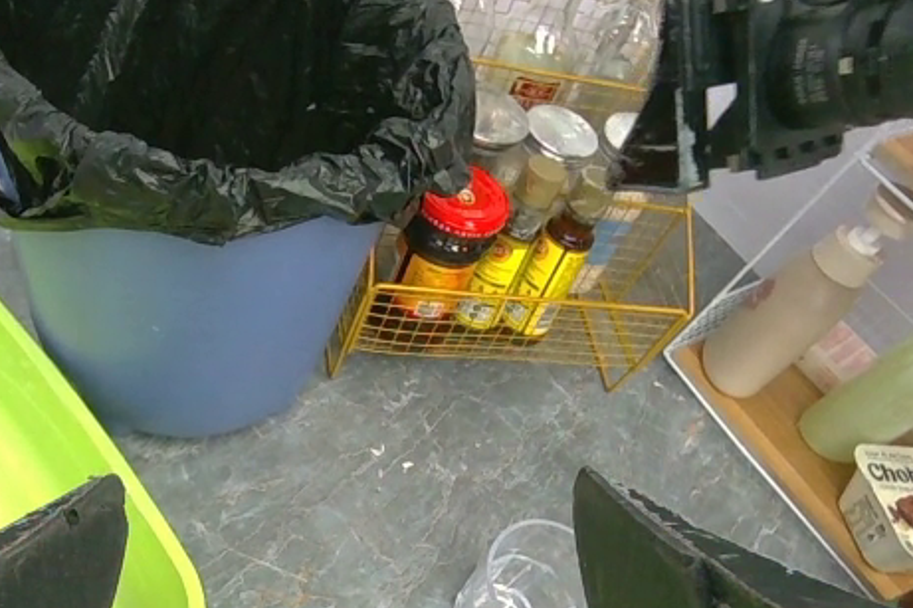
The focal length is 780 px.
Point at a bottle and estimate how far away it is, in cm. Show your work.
Position in the image: (793, 307)
Endpoints: (712, 383), (903, 208)
Size in the image = sqrt((903 - 712)^2 + (383 - 208)^2) = 259 px
True size ≈ 20.5 cm
Depth = focal length * true size / size in the image = 780 * 20.5 / 259 = 61.7 cm
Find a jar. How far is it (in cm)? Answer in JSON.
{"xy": [498, 115], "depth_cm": 53.4}
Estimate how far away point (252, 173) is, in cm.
31.3
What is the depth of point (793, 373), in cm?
73.5
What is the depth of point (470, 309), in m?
0.591
